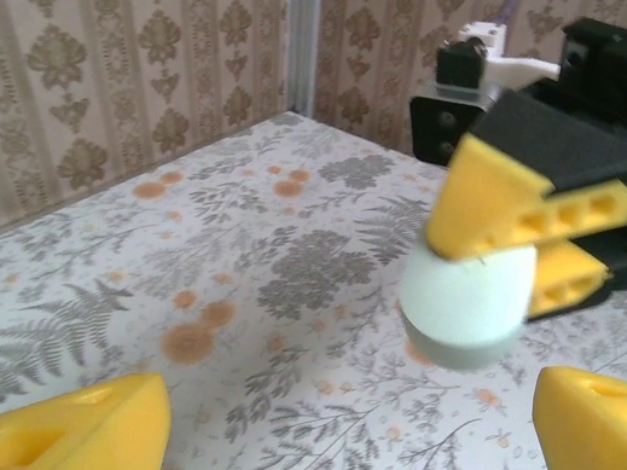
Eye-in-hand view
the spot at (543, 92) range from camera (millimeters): 177
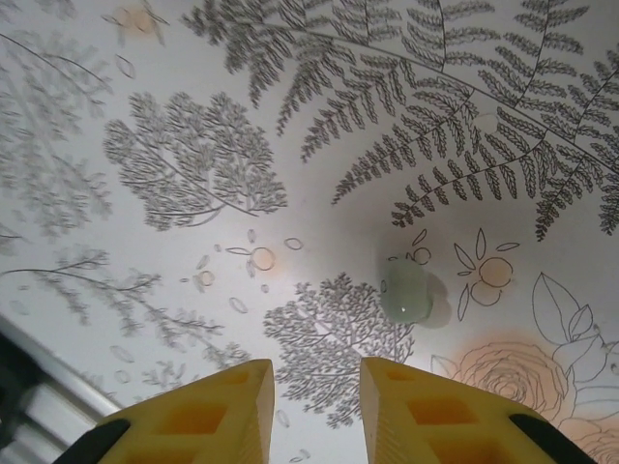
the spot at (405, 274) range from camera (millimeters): 127
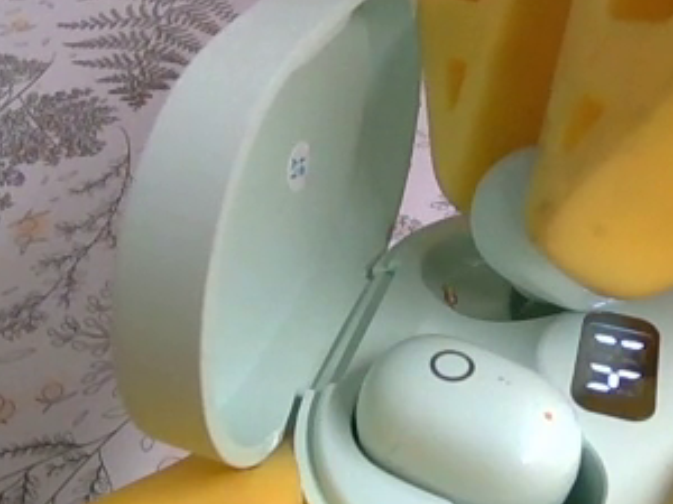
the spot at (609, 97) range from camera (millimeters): 72
